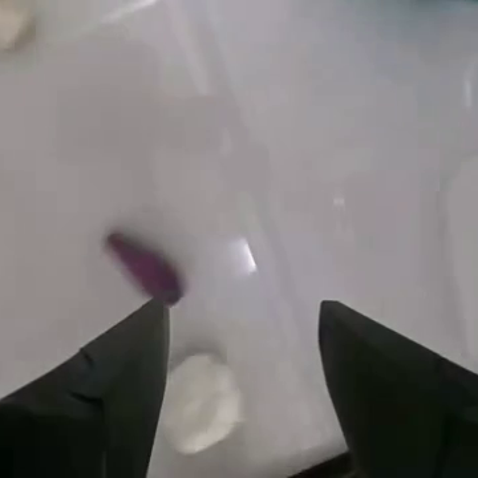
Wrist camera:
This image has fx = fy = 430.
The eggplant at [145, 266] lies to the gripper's left.
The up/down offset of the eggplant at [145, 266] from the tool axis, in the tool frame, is 4.8 cm down.
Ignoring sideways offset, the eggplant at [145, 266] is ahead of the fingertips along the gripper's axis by 13.5 cm.
